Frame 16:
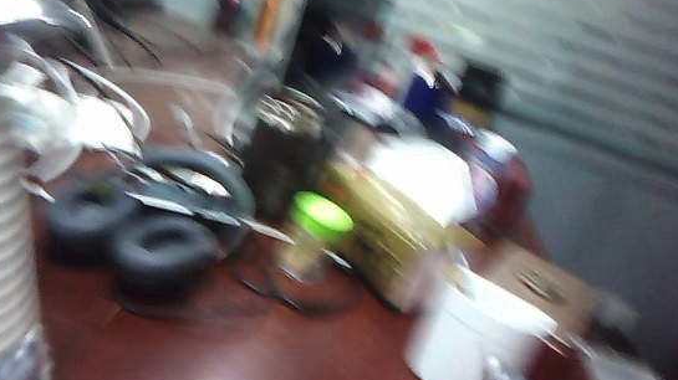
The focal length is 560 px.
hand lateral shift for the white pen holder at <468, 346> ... right 13.8 cm
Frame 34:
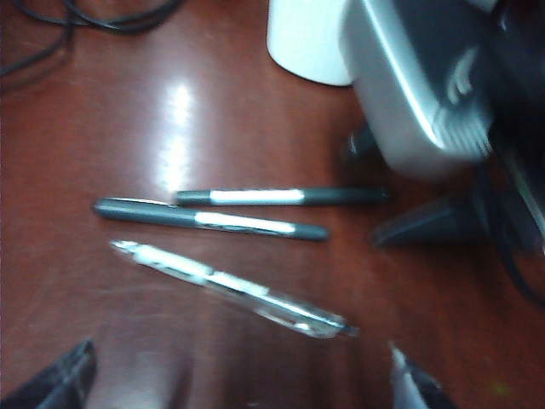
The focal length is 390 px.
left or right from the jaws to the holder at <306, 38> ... right
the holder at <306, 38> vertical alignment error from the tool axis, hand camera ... up 4.9 cm
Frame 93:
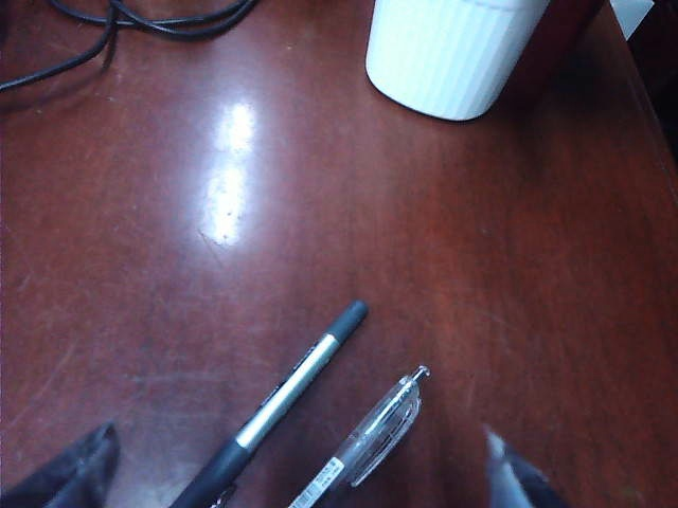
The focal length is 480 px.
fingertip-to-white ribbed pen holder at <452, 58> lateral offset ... right 6.2 cm
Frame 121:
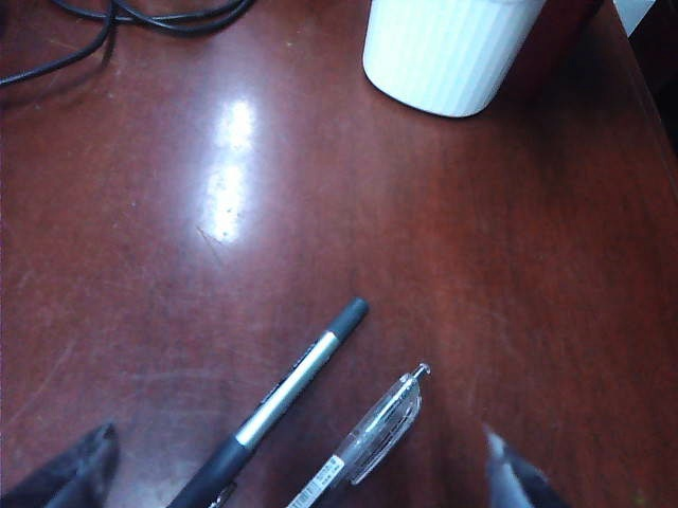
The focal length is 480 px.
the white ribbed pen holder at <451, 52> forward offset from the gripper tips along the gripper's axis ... 21.0 cm
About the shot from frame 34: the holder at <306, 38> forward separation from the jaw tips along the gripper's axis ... 23.4 cm
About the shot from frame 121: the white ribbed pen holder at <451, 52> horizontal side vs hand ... right
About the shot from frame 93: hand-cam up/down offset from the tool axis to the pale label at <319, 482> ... down 8.8 cm
